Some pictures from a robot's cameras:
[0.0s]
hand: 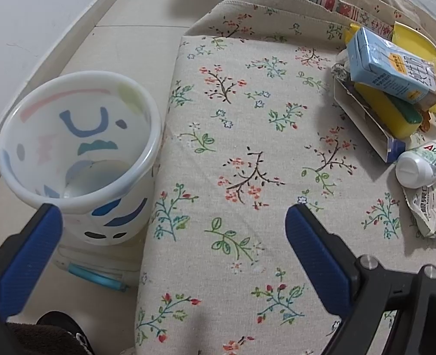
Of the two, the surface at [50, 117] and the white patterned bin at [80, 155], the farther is the white patterned bin at [80, 155].
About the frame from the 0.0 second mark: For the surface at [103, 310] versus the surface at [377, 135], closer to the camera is the surface at [377, 135].
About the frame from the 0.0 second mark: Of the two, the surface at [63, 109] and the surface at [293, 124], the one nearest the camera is the surface at [293, 124].
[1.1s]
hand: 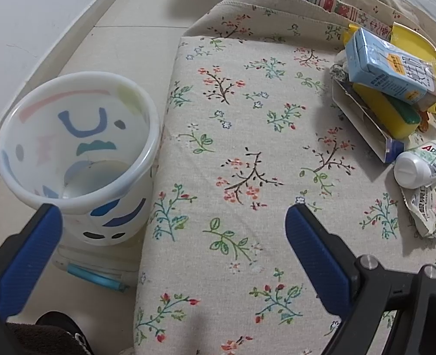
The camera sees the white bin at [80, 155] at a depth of 0.39 metres.
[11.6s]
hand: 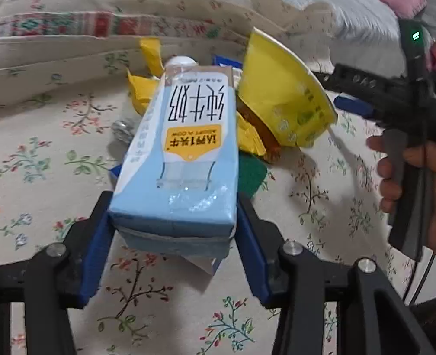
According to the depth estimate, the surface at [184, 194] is 0.10 metres from the camera.
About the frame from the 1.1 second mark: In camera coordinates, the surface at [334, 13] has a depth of 0.30 metres.
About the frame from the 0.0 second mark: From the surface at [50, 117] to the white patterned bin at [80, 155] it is 0.10 metres.
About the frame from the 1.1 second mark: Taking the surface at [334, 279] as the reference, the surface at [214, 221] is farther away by 0.12 metres.
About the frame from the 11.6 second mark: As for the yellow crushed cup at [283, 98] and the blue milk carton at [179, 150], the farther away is the yellow crushed cup.
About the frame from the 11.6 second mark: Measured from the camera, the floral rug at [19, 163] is 0.18 metres away.
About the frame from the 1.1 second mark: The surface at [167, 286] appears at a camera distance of 0.17 metres.
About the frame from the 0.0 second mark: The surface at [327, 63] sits 0.32 metres from the camera.
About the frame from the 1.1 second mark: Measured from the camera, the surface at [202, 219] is 0.20 metres away.
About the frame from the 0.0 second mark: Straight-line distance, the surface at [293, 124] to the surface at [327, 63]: 0.14 metres.
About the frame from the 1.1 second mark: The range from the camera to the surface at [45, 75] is 0.64 metres.
